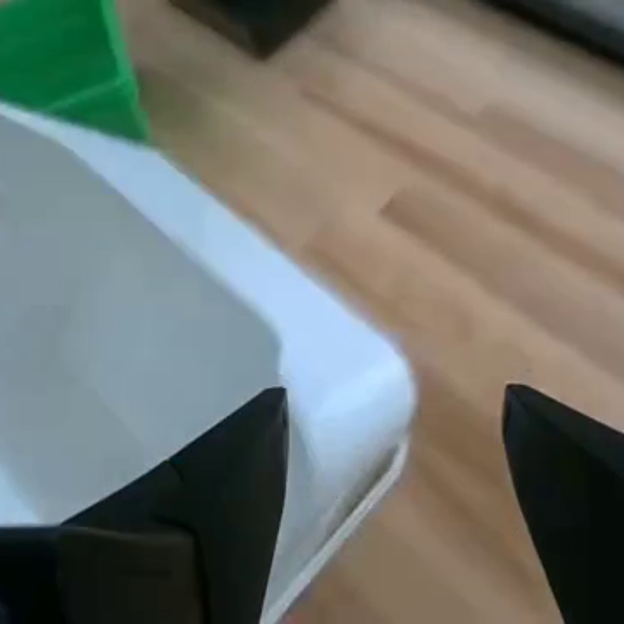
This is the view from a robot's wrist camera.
jaws-to-green basket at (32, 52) translation	23.8 centimetres to the left, then 9.0 centimetres up, then 34.3 centimetres forward
